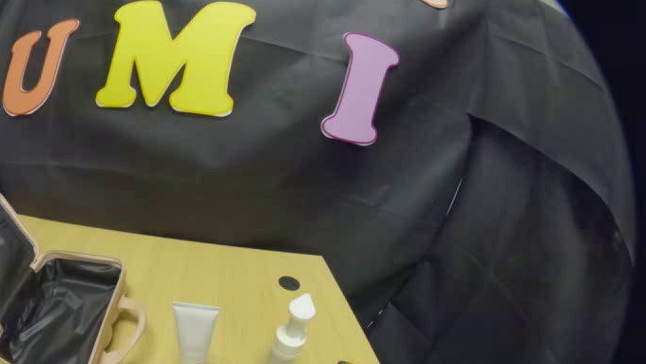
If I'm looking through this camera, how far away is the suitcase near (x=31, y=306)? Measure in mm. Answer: 322 millimeters
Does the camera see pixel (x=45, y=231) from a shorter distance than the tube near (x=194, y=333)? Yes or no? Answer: No
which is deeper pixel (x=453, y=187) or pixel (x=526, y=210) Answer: Pixel (x=453, y=187)
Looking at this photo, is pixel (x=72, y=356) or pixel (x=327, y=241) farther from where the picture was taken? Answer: Pixel (x=327, y=241)
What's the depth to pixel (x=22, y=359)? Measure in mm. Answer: 218 millimeters
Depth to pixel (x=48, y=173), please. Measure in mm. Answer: 614 millimeters
